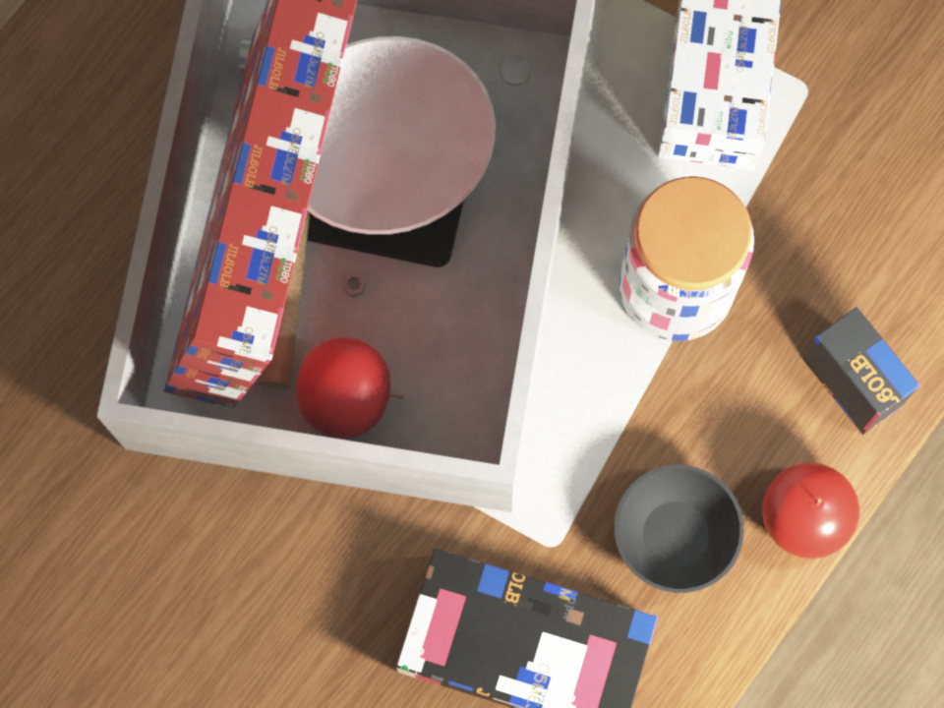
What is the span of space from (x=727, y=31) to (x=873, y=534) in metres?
1.022

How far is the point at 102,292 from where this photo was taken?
164.2 centimetres

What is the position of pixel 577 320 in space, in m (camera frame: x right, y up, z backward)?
(0.082, 0.026, -1.633)

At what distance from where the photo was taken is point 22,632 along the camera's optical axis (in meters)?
1.579

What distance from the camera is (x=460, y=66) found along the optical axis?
1.626 metres

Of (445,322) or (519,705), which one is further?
(445,322)

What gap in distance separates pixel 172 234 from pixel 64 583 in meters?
0.276

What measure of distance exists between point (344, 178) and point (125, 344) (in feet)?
0.774

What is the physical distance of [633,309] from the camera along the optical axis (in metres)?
1.599

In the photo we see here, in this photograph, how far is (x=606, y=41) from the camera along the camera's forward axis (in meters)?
1.687

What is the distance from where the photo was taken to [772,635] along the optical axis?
1573 mm

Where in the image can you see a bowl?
(401,137)

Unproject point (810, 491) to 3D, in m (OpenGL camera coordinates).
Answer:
(0.247, -0.100, -1.533)

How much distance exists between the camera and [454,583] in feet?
5.067

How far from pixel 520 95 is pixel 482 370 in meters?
0.227

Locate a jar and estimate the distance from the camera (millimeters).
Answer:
(685, 258), 1487 millimeters

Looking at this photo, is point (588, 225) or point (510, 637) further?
point (588, 225)

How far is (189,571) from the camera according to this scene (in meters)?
1.589

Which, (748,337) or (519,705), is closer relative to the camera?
(519,705)
